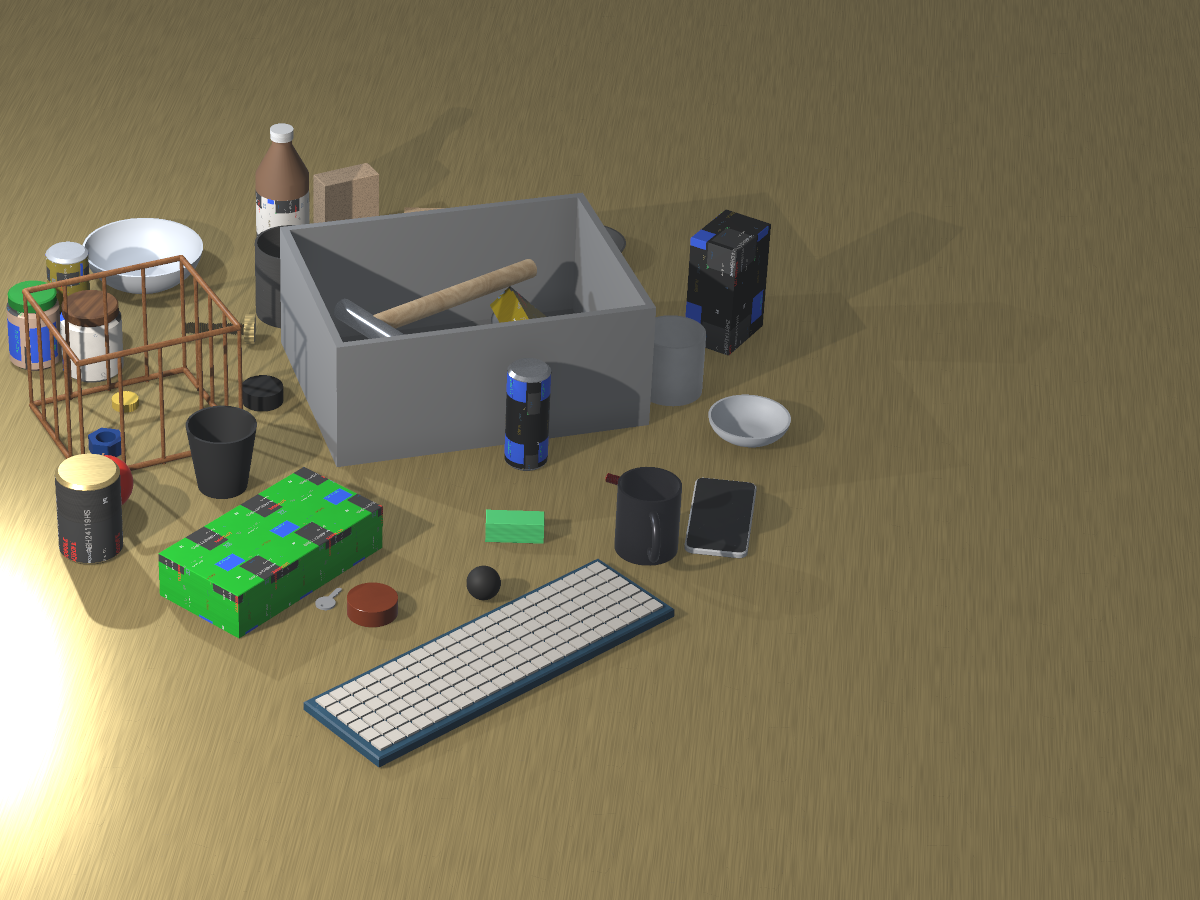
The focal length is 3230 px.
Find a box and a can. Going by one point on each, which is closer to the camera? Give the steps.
Box: pixel (346, 193), depth ≈ 435.1 cm
Can: pixel (527, 414), depth ≈ 388.7 cm
Compare the depths: 388.7 < 435.1
Answer: can
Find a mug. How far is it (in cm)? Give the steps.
Pixel: (677, 361)
Edge pixels: (675, 405), (681, 316)
Apparent span = √((681 − 675)² + (405 − 316)²) = 89 px
Real span ≈ 11.7 cm
Distance from the camera = focal length × real span / apparent span = 3230 × 11.7 / 89 = 424.6 cm
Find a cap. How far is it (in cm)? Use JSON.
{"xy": [127, 401], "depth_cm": 400.8}
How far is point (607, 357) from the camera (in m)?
3.961
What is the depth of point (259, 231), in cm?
425.3
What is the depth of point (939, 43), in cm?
498.9
